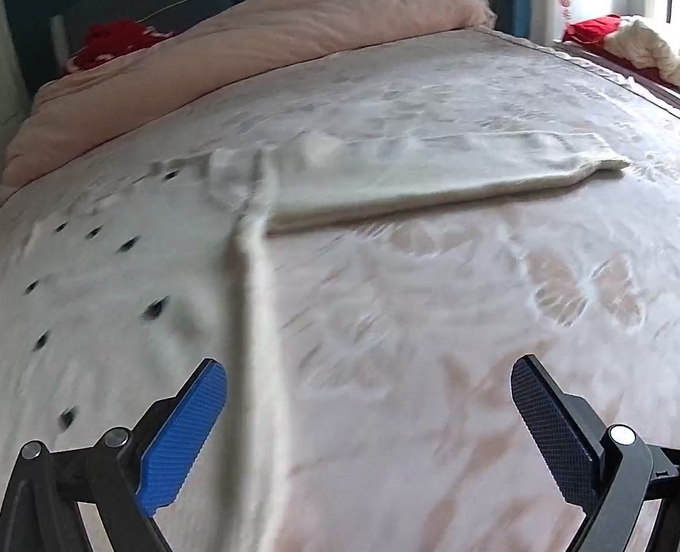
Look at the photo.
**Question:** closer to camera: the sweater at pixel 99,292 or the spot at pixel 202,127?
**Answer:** The sweater at pixel 99,292

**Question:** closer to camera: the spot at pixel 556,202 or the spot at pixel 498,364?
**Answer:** The spot at pixel 498,364

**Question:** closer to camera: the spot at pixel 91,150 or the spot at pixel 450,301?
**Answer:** The spot at pixel 450,301

